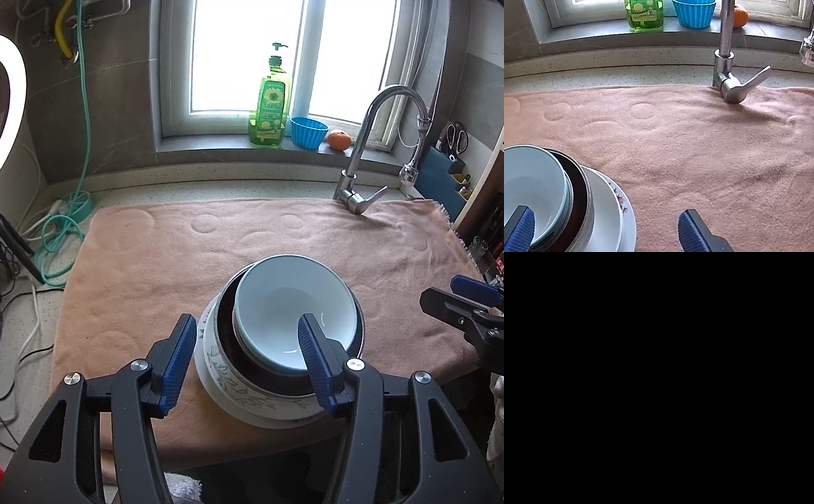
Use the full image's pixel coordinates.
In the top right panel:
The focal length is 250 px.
### Okay, the surface at (x=672, y=80) versus the surface at (x=585, y=95): which one's closer to the camera?
the surface at (x=585, y=95)

### The surface at (x=636, y=138) or the surface at (x=516, y=187), farther from camera?
the surface at (x=636, y=138)

### Find out if the surface at (x=510, y=165) is farther than 280 mm from the camera
(yes/no)
no

### farther from camera: the surface at (x=535, y=111) or the surface at (x=709, y=7)?
the surface at (x=709, y=7)

### Measure the surface at (x=516, y=187) to the surface at (x=672, y=80), straight line. In mm, please.
about 427 mm

